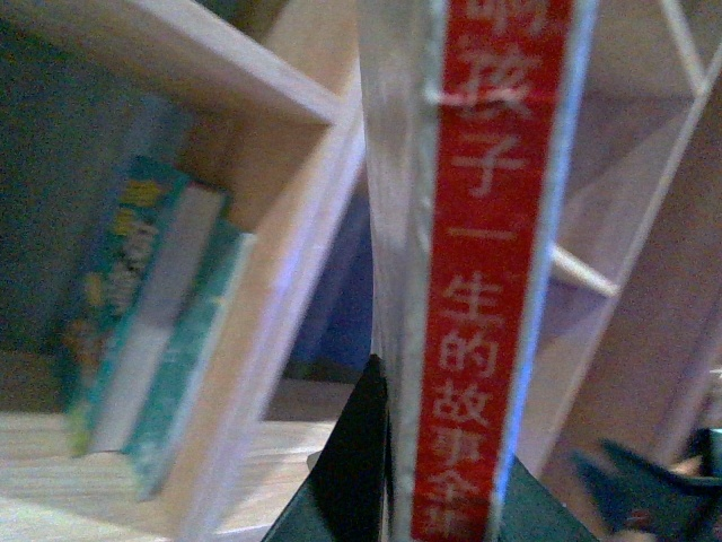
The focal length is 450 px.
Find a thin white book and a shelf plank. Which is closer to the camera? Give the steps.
Thin white book: pixel (169, 282), depth: about 36.3 cm
Shelf plank: pixel (182, 51), depth: about 28.1 cm
Compare the depths: 28.1 < 36.3
Closer to the camera: shelf plank
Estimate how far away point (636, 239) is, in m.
0.729
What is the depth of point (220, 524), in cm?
36.1
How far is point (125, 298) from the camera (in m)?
0.371
